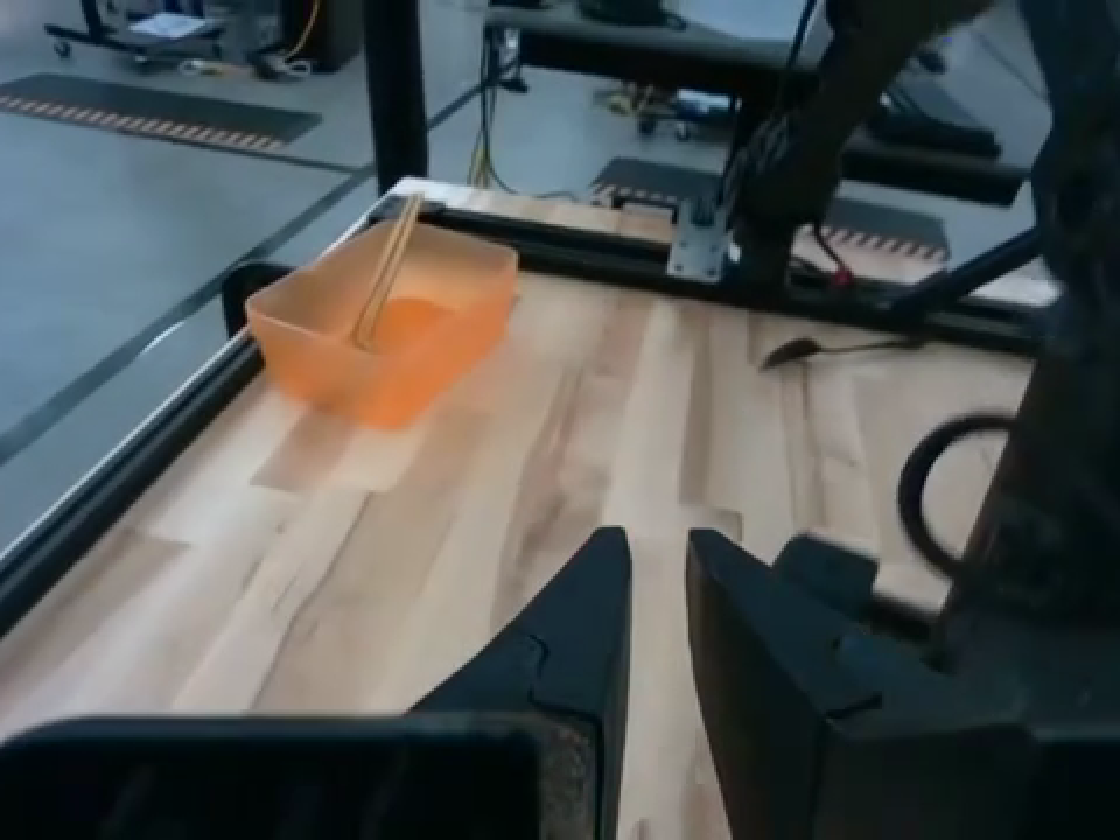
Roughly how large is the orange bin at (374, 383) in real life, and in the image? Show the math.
Real size ≈ 20.9 cm
Opposite edges: (280, 388), (514, 253)
Apparent size = √((514 − 280)² + (388 − 253)²) = 270 px
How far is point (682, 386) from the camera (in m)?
0.596
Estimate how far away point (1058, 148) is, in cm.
23.9
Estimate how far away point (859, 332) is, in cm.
69.1
